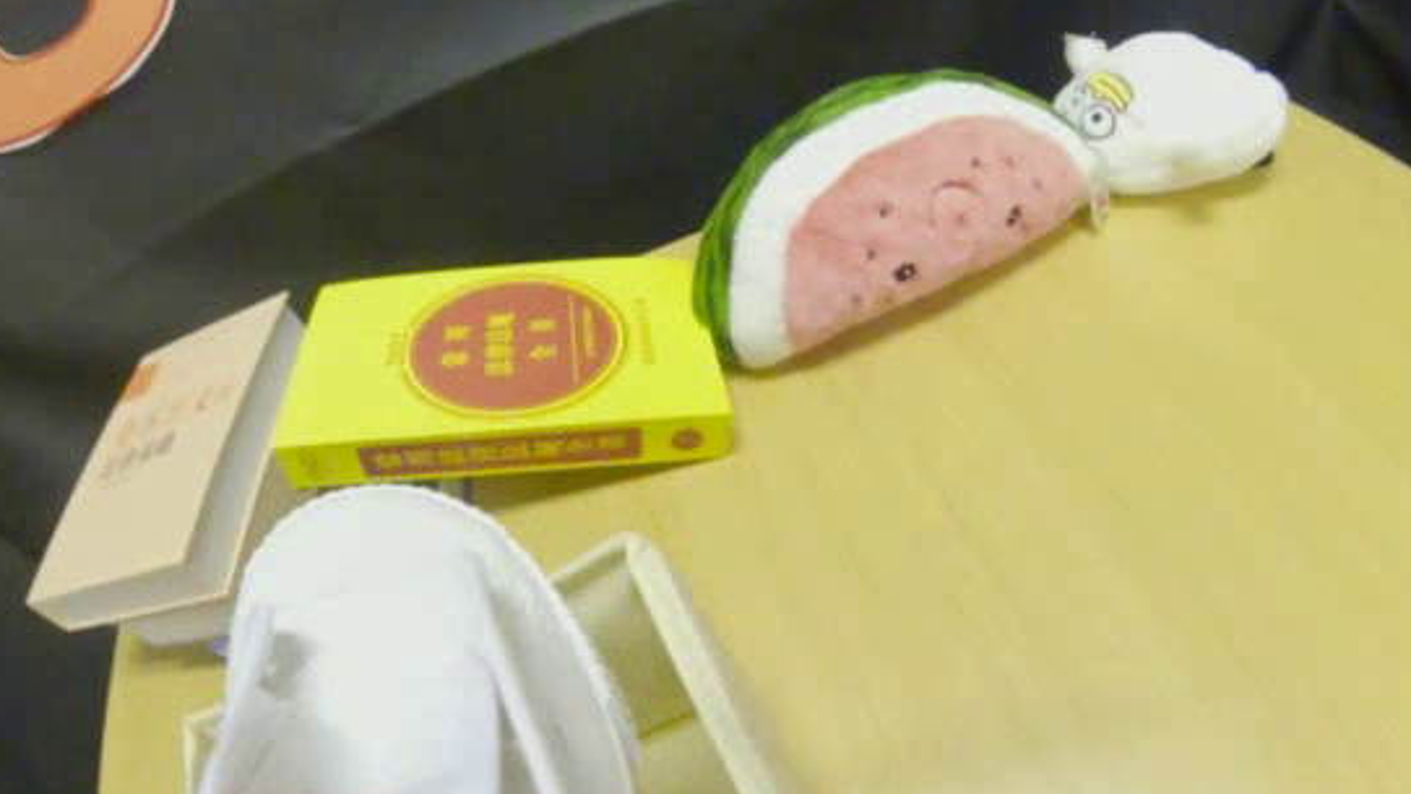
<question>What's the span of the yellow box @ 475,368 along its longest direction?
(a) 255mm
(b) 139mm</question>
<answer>a</answer>
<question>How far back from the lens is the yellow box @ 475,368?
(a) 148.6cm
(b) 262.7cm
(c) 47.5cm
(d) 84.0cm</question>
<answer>c</answer>
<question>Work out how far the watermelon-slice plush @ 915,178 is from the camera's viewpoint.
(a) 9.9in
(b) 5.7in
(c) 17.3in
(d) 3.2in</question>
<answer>c</answer>
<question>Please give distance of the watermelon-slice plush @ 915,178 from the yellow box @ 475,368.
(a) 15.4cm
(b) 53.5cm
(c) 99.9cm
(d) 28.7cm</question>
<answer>d</answer>
